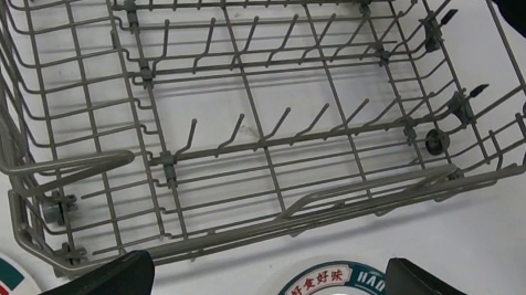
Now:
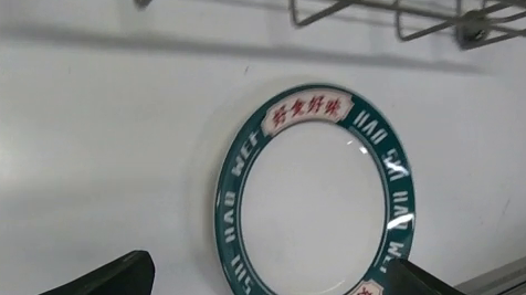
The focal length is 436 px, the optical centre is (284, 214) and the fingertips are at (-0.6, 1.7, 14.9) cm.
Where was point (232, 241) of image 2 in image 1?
out of view
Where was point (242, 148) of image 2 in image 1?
out of view
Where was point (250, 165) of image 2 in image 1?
out of view
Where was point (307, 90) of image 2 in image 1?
[312, 270]
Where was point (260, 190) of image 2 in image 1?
out of view
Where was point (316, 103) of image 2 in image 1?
[322, 276]
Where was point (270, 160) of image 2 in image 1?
out of view
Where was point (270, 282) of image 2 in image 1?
out of view
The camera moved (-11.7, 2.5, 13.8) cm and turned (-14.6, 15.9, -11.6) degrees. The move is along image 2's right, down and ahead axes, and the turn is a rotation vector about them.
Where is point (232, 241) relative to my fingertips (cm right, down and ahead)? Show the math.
Same point in image 1: out of view, so can't triangulate
Depth ≈ 29.8 cm
Right of the camera = (x − centre x) × depth / focal length = (232 − 284) × 29.8 / 436 = -3.6 cm
Down from the camera = (y − centre y) × depth / focal length = (241 − 214) × 29.8 / 436 = 1.8 cm
Offset = (right, down, depth) − fingertips = (-3.6, 1.8, 29.8) − (-0.6, 1.7, 14.9) = (-3.0, 0.1, 14.9) cm
Would the fingertips close on that exact spot? no
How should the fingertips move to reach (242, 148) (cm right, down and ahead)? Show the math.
Same point in image 1: out of view, so can't triangulate
Depth ≈ 29.6 cm
Right of the camera = (x − centre x) × depth / focal length = (242 − 284) × 29.6 / 436 = -2.9 cm
Down from the camera = (y − centre y) × depth / focal length = (148 − 214) × 29.6 / 436 = -4.5 cm
Offset = (right, down, depth) − fingertips = (-2.9, -4.5, 29.6) − (-0.6, 1.7, 14.9) = (-2.3, -6.2, 14.7) cm
Would the fingertips close on that exact spot? no
